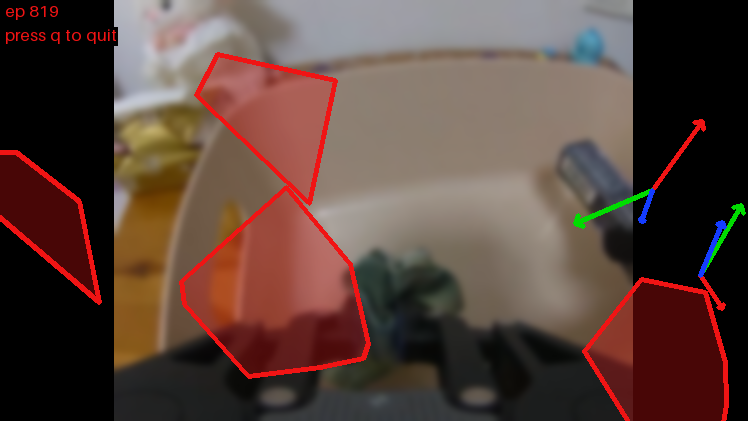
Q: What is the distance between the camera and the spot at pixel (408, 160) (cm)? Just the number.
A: 25.8
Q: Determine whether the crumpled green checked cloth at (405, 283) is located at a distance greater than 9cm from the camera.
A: yes
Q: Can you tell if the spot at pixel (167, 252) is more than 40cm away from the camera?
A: no
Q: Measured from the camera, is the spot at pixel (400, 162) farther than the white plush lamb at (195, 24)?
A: no
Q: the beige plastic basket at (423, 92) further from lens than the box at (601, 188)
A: yes
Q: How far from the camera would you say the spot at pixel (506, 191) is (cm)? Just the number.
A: 27.5
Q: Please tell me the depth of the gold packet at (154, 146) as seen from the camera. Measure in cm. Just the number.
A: 29.7
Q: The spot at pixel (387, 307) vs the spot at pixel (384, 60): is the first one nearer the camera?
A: yes
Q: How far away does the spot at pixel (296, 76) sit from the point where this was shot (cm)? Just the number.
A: 45.2
